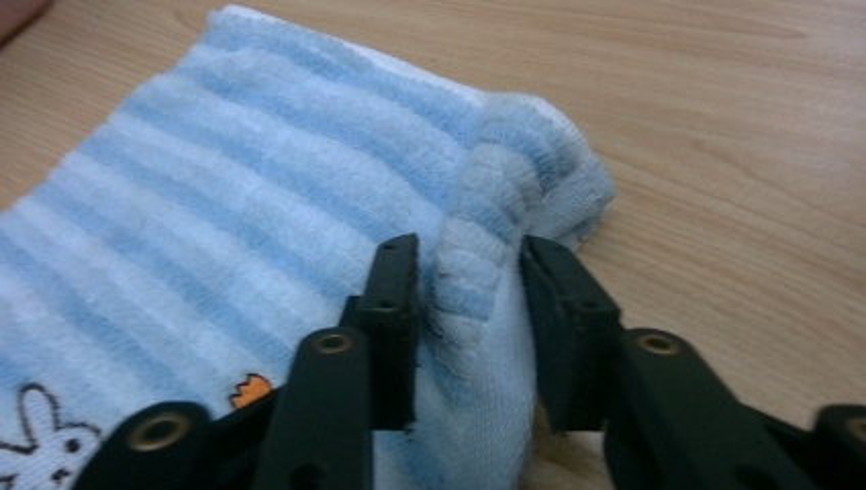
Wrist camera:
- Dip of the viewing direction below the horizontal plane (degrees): 62
